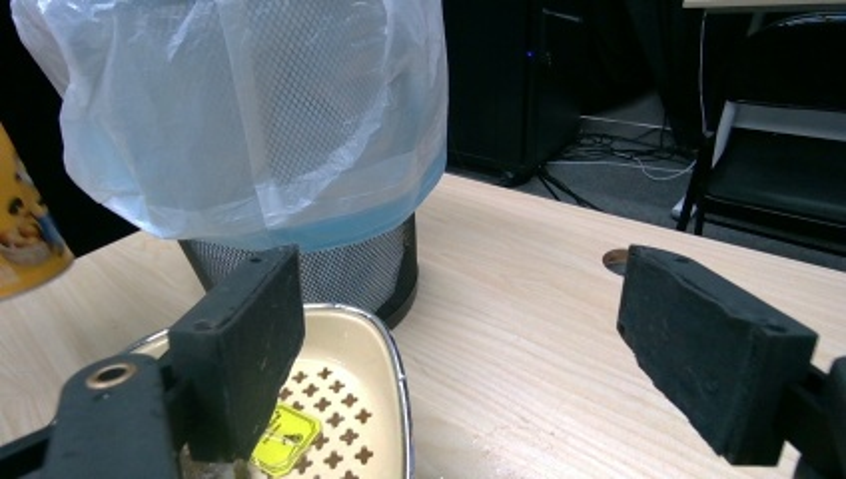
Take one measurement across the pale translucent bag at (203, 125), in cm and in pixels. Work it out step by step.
Real size ≈ 23.1 cm
Edges: (60, 125), (445, 125)
Size in the image = 445 - 60 = 385 px
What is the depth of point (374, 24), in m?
0.23
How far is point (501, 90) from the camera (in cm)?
177.4
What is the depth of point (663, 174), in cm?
201.7
